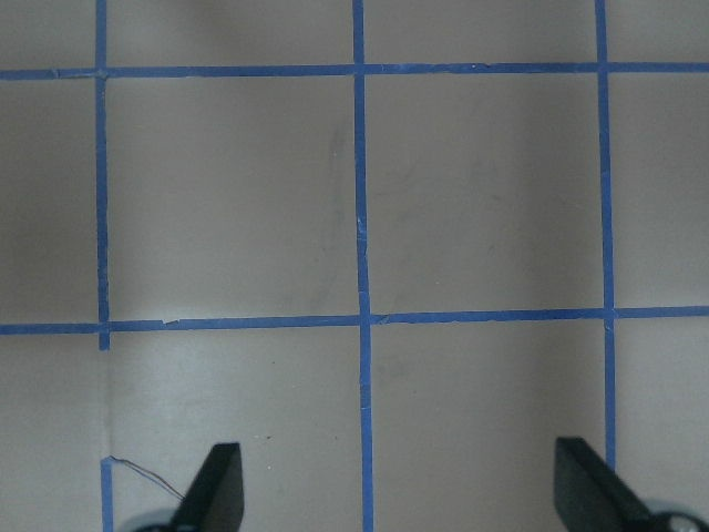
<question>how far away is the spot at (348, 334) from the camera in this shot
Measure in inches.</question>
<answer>19.4</answer>
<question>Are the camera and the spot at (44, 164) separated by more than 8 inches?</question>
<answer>Yes.</answer>
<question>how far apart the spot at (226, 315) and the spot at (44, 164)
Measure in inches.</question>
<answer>8.7</answer>
